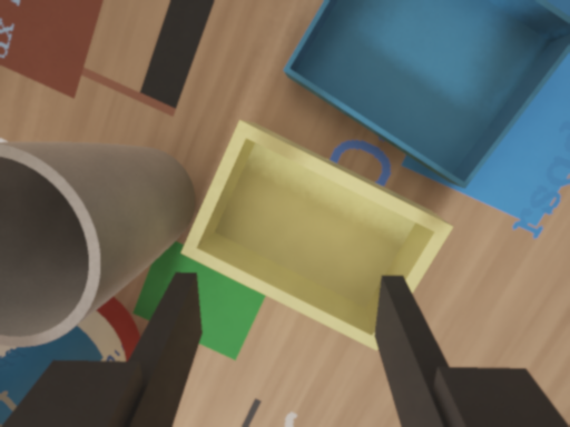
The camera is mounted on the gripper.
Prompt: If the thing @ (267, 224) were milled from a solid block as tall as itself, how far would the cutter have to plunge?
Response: 2.4cm

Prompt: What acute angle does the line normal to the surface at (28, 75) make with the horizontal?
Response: 90°

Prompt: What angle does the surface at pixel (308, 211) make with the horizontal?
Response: 0°

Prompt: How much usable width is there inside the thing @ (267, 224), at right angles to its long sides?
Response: 4.5cm

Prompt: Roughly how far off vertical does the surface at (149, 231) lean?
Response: 2°

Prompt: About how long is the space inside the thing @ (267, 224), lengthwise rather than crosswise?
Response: 7.3cm

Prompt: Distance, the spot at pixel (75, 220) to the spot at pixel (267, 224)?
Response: 7.7cm

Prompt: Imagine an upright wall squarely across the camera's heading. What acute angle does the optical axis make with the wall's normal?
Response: 77°

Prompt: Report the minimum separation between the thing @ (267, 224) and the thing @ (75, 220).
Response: 0.6cm

